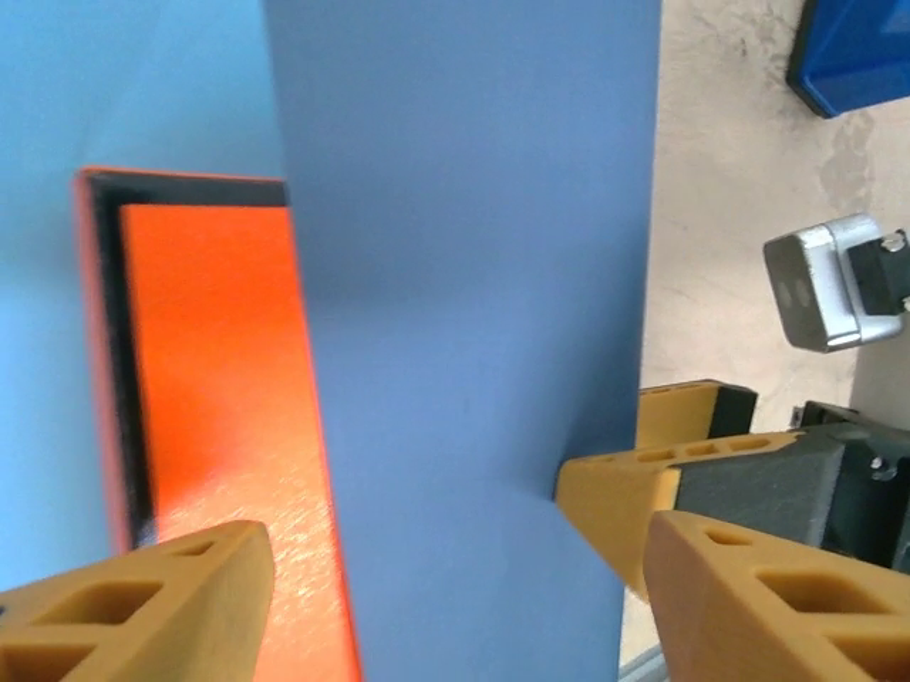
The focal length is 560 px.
how far left-right is the box near 215,399 relative to the hand
Give it in centimetres. Answer in JSON. Use signs: + is right.
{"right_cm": -4.6}
how far is the box near 215,399 in front of gripper along the direction its pointing
Give it in centimetres. Answer in JSON.
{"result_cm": 2.0}
